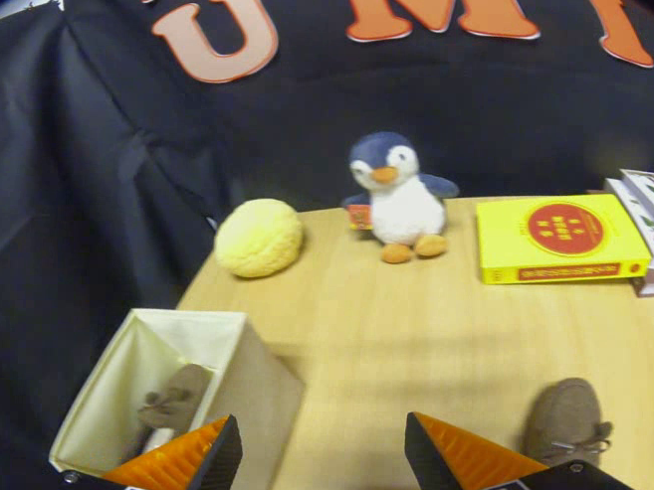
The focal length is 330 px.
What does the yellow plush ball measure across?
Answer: 0.154 metres.
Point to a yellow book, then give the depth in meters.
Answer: (559, 239), 0.382 metres
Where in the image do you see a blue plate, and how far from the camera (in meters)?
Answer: I can't find the blue plate in this picture.
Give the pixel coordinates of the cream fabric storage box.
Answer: (263, 396)
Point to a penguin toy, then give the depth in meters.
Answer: (400, 197), 0.469 metres
